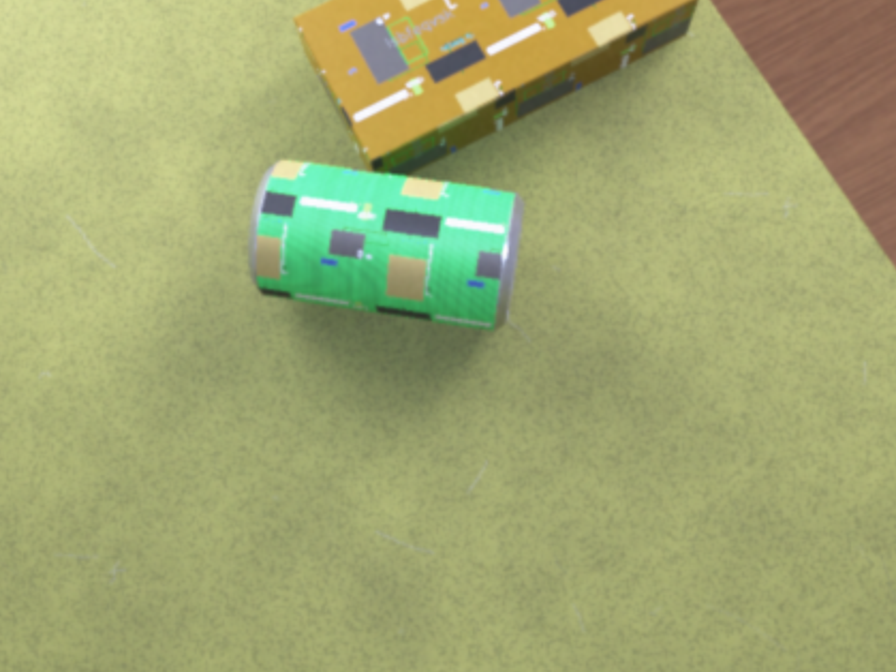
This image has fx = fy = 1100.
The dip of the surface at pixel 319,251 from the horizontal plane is 30°.
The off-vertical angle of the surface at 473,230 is 84°.
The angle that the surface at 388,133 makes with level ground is 0°.
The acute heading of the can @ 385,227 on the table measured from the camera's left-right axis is 9°.
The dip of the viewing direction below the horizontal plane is 77°.
